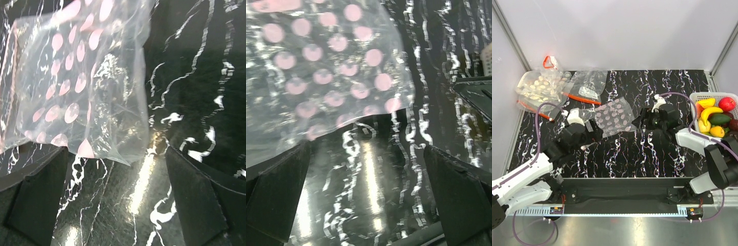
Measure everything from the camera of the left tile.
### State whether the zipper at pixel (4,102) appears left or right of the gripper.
left

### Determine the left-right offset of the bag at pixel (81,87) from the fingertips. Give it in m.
left 0.052

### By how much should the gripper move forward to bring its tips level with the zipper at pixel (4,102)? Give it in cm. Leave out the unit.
21.4

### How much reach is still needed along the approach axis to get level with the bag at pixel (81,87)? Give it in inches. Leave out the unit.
5.9

